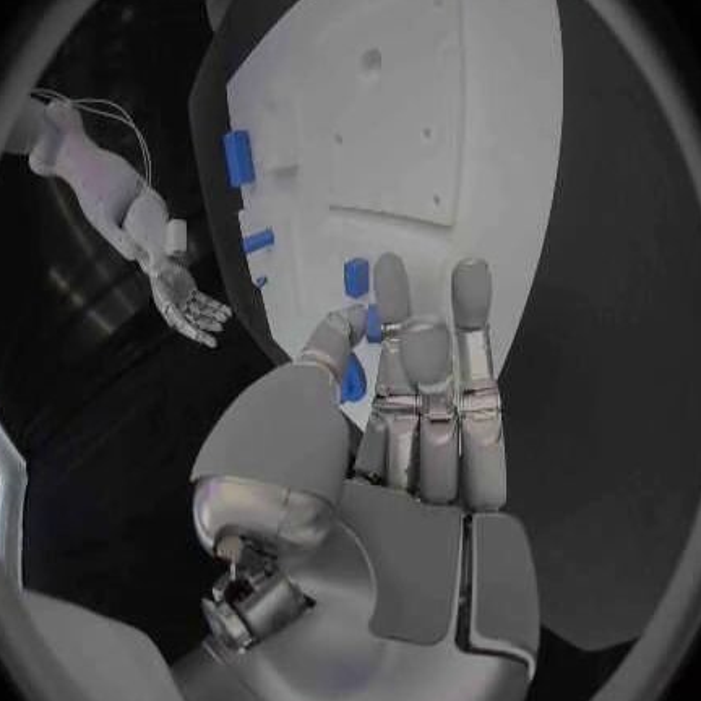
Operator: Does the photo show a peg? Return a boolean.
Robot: true
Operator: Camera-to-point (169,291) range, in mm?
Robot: about 319 mm
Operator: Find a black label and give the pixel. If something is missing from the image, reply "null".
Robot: null
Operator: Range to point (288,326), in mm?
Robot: about 375 mm
